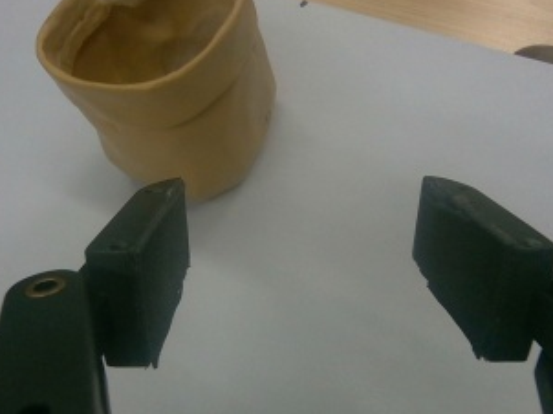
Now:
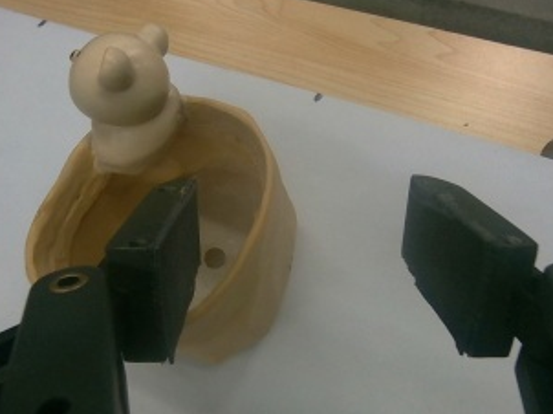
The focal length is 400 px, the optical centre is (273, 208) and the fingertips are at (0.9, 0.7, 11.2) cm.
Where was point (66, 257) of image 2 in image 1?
[71, 65]
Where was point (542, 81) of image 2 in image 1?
[514, 1]
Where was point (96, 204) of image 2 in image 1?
[96, 35]
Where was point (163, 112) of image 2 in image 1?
out of view
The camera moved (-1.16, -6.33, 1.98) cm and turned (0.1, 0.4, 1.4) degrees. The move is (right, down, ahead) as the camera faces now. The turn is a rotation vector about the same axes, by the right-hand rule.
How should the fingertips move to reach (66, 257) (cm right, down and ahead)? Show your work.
In image 1: (71, 65)
Lens distortion: small
With the camera's turn undone = (71, 65) rotated by (-0.1, -0.4, -1.4) degrees = (64, 70)
Shift in y = 70 - 257 = -187 px
Pixels from centre = 70 - 208 = -138 px
Depth = (focal length * move down - pixels from centre * move ahead) / shift = (400 * (-6.33) - (-138) * 1.98) / (-187) = (-2532 - (-273.24)) / (-187) = -2258.76 / (-187) = 12.1 cm
Right of the camera = (x - centre x) * depth / focal length = (66 - 273) * 12.1 / 400 = -6.3 cm
Down from the camera = (y - centre y) * depth / focal length = (257 - 208) * 12.1 / 400 = 1.5 cm
Offset = (right, down, depth) - fingertips = (-6.3, 1.5, 12.1) - (0.9, 0.7, 11.2) = (-7.2, 0.8, 0.9) cm
Would the fingertips close on that exact spot? no
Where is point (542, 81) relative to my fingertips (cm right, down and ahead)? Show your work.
In image 1: (514, 1)
Lens distortion: small
With the camera's turn undone = (514, 1) rotated by (-0.1, -0.4, -1.4) degrees = (505, -3)
Shift in y = -3 - 81 = -84 px
Pixels from centre = -3 - 208 = -211 px
Depth = (focal length * move down - pixels from centre * move ahead) / shift = (400 * (-6.33) - (-211) * 1.98) / (-84) = (-2532 - (-417.78)) / (-84) = -2114.22 / (-84) = 25.2 cm
Right of the camera ≈ 17.2 cm
Down from the camera ≈ -8.1 cm
Offset = (right, down, depth) - fingertips = (17.2, -8.1, 25.2) - (0.9, 0.7, 11.2) = (16.3, -8.8, 14.0) cm
Would the fingertips close on that exact spot? no
